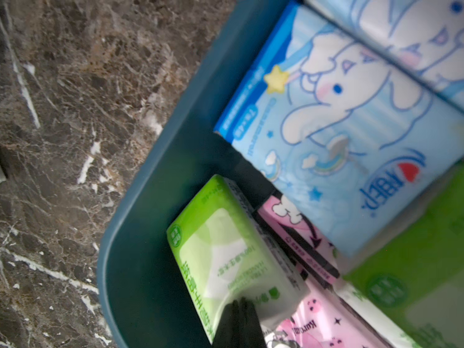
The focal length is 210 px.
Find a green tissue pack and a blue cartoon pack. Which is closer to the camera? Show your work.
Green tissue pack: at (233, 262), depth ≈ 9.8 cm
Blue cartoon pack: at (349, 136), depth ≈ 7.4 cm
Comparison: 7.4 < 9.8
Answer: blue cartoon pack
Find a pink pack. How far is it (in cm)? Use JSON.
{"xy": [322, 340], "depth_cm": 10.3}
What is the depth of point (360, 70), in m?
0.071
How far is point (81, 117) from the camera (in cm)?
16.0
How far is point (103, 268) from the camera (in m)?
0.099
